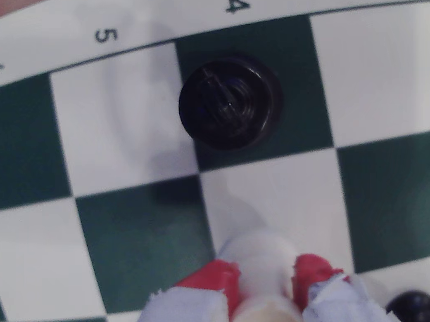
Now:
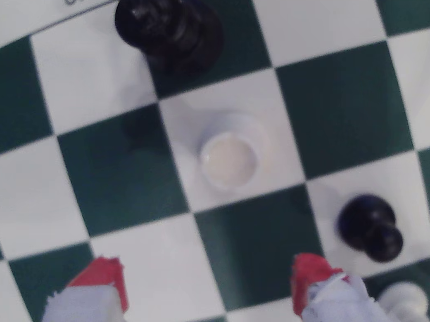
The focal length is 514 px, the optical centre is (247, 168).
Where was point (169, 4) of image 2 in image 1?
[249, 91]
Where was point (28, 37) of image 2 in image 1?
[47, 74]
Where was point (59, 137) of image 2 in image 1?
[77, 200]
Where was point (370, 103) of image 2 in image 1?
out of view
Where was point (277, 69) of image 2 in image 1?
[339, 150]
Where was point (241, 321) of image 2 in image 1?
out of view
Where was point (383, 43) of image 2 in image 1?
out of view
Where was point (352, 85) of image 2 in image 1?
[417, 175]
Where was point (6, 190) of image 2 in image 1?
[12, 249]
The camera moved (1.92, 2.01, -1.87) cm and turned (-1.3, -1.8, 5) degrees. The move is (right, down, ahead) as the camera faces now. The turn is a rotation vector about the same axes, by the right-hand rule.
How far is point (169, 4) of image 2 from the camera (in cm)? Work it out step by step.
Match in image 1: (249, 91)
Lens distortion: too large to triangulate
Depth ≈ 10.3 cm
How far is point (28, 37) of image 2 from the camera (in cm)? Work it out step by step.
Match in image 1: (47, 74)
Lens distortion: too large to triangulate
Depth ≈ 15.5 cm
